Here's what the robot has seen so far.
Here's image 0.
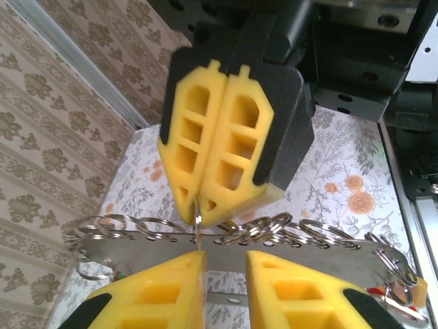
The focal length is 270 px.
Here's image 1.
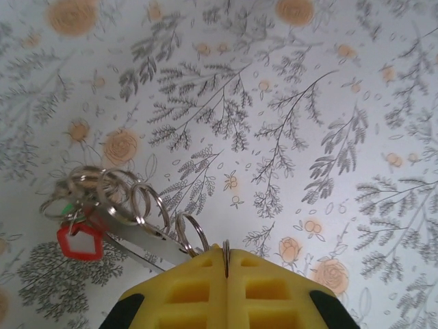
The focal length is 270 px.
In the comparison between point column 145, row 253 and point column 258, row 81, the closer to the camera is point column 145, row 253.
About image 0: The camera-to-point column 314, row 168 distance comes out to fifty-one centimetres.
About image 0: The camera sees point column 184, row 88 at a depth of ten centimetres.
